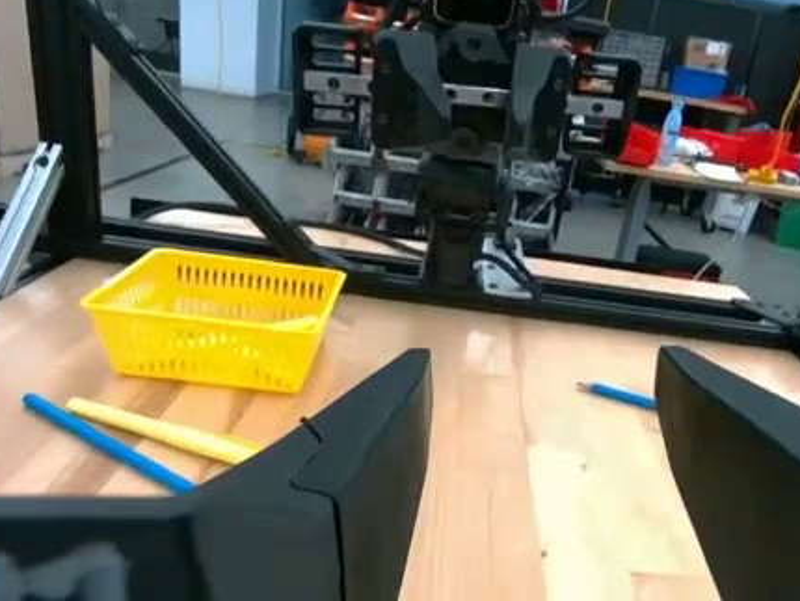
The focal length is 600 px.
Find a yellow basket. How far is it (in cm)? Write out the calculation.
Position in the image: (203, 324)
Opposite edges: (82, 304), (322, 332)
Size in the image = √((322 − 82)² + (332 − 304)²) = 242 px
Physical size ≈ 15.1 cm
Distance from the camera = focal length × physical size / size in the image = 600 × 15.1 / 242 = 37.4 cm
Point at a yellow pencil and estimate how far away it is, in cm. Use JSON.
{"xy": [224, 449], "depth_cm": 34.5}
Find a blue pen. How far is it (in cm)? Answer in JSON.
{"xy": [58, 415], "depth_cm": 35.1}
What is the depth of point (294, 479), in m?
0.060
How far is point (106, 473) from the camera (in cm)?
32.2
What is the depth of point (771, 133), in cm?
240.2
